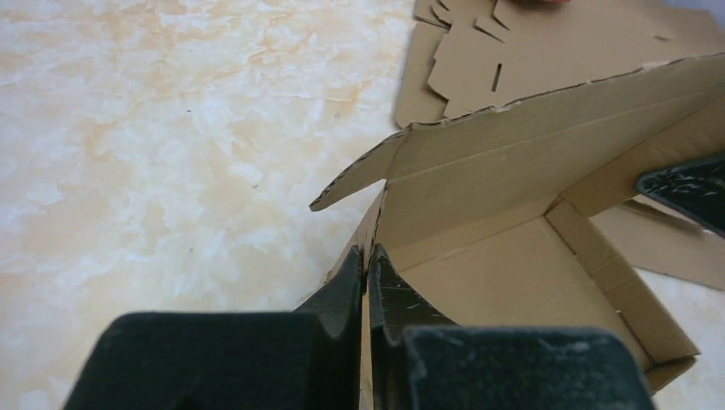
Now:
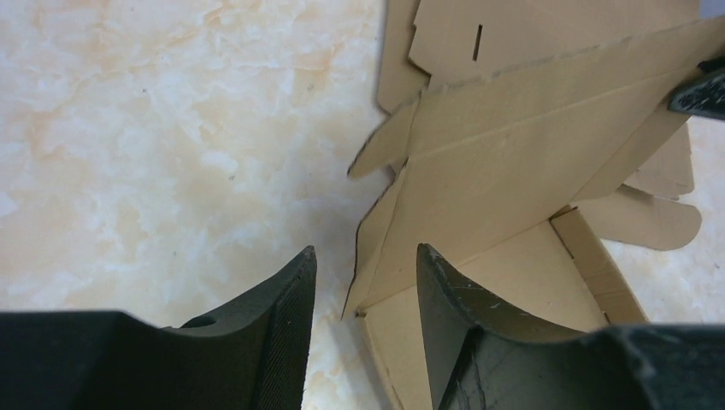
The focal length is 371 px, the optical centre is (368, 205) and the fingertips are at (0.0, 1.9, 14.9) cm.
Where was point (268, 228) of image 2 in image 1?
[284, 235]
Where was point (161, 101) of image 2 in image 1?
[201, 119]
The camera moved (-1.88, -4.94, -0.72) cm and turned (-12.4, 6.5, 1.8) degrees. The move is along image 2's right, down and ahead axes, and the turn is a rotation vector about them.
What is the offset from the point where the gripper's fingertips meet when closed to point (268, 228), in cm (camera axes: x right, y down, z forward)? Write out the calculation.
Match in image 1: (284, 235)
Lens distortion: small
Without the rotation = (284, 235) rotated by (12.4, -6.5, -1.8) degrees = (237, 157)
Parallax in y = 157 - 228 = -71 px
Pixels from centre = 157 - 205 = -48 px
Depth = (focal length · move down - pixels from centre · move ahead) / parallax = (371 · (-4.94) - (-48) · (-0.72)) / (-71) = (-1832.74 - 34.56) / (-71) = -1867.3 / (-71) = 26.3 cm
Right of the camera = (x - centre x) · depth / focal length = (268 - 368) · 26.3 / 371 = -7.1 cm
Down from the camera = (y - centre y) · depth / focal length = (228 - 205) · 26.3 / 371 = 1.6 cm
Offset = (right, down, depth) - fingertips = (-7.1, 1.6, 26.3) - (0.0, 1.9, 14.9) = (-7.1, -0.3, 11.4) cm
Would the fingertips close on that exact spot? no
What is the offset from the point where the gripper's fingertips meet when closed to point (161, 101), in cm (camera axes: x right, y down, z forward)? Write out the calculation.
Match in image 1: (201, 119)
Lens distortion: small
Without the rotation = (201, 119) rotated by (12.4, -6.5, -1.8) degrees = (127, 26)
Parallax in y = 26 - 101 = -75 px
Pixels from centre = 26 - 205 = -179 px
Depth = (focal length · move down - pixels from centre · move ahead) / parallax = (371 · (-4.94) - (-179) · (-0.72)) / (-75) = (-1832.74 - 128.88) / (-75) = -1961.62 / (-75) = 26.2 cm
Right of the camera ≈ -14.9 cm
Down from the camera ≈ -7.4 cm
Offset = (right, down, depth) - fingertips = (-14.9, -7.4, 26.2) - (0.0, 1.9, 14.9) = (-14.9, -9.3, 11.3) cm
Would the fingertips close on that exact spot? no
